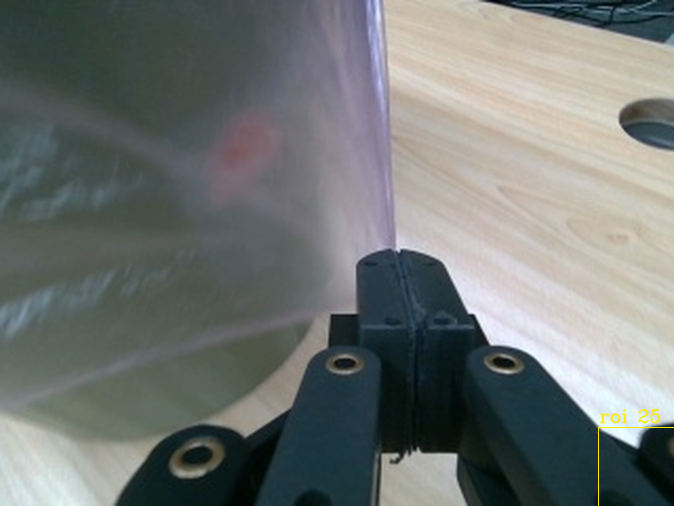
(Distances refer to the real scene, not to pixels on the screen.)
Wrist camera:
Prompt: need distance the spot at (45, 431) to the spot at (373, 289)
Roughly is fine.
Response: 177 mm

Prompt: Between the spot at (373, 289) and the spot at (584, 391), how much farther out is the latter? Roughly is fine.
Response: 78 mm

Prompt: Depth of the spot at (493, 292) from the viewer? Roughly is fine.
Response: 202 mm

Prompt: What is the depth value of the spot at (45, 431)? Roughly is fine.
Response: 194 mm

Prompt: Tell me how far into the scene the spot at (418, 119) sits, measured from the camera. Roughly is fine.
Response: 286 mm

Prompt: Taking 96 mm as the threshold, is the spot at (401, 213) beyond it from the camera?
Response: yes

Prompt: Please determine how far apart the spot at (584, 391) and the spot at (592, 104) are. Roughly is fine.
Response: 187 mm

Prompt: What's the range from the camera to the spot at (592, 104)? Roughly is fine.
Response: 272 mm

